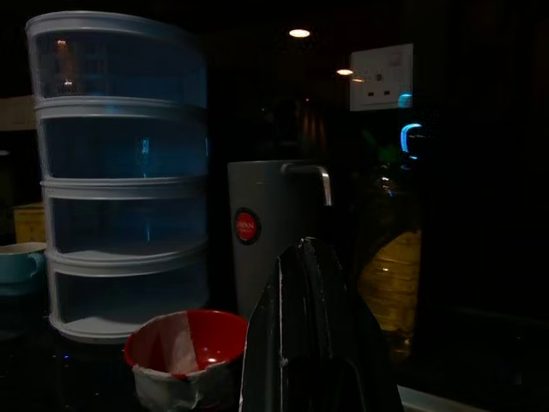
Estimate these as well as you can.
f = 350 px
### Pixel (x=75, y=142) and pixel (x=34, y=360): which of them is farther from the lens?
[A] pixel (x=34, y=360)
[B] pixel (x=75, y=142)
B

### Along the viewing direction, how far away is pixel (x=267, y=225)?
[A] 42.9 cm
[B] 29.6 cm
[C] 62.3 cm
[D] 20.4 cm
A

### Between pixel (x=75, y=142) and pixel (x=368, y=87), what's the distance?
[A] 41.5 cm
[B] 89.4 cm
A

### Compute the depth of pixel (x=368, y=87) in camera coordinates.
[A] 47.8 cm
[B] 27.9 cm
A

### which is deeper pixel (x=232, y=183) or pixel (x=255, y=393)
[A] pixel (x=232, y=183)
[B] pixel (x=255, y=393)
A

### depth from camera for pixel (x=396, y=315)
[A] 42.8 cm
[B] 4.6 cm
[C] 9.7 cm
[D] 20.3 cm
A

### Pixel (x=34, y=360) is how far from pixel (x=232, y=183)?
[A] 32.3 cm
[B] 19.3 cm
A

